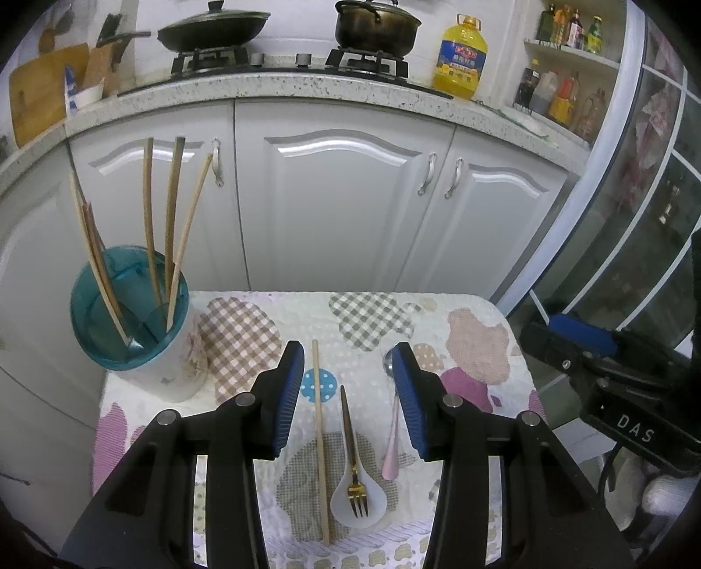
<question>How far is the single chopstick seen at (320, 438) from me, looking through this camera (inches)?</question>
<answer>Depth: 10 in.</answer>
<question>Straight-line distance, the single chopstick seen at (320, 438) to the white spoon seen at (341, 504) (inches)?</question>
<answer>My estimate is 3 in.</answer>
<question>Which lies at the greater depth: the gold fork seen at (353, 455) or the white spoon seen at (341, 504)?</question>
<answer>the gold fork</answer>
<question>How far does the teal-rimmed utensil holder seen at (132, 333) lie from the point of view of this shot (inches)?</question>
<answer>Its depth is about 8 in.</answer>
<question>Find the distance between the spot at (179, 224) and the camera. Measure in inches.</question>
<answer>About 22 in.</answer>
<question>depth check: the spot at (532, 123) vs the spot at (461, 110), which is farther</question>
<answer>The farther one is the spot at (532, 123).</answer>
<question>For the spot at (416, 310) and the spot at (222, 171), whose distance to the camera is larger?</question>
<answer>The spot at (222, 171) sits farther back.</answer>
